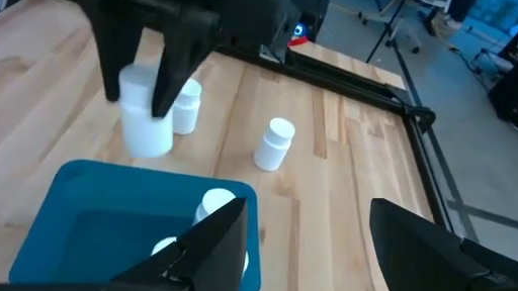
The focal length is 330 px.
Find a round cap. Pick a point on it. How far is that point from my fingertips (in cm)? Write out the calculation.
Where the fingertips would meet: pixel (317, 215), depth: about 10.9 cm
Round cap: pixel (279, 132), depth: about 42.8 cm
Forward = object depth - fingertip depth = 42.8 - 10.9 = 31.9 cm
Right of the fingertips: about -1.8 cm
Down from the fingertips: about -5.3 cm
Total distance = sqrt(forward^2 + right^2 + down^2) = sqrt(31.9^2 + (-1.8)^2 + (-5.3)^2) = 32.4 cm
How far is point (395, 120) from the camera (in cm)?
69.0
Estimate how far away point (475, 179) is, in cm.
228.0
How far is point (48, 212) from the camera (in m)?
0.271
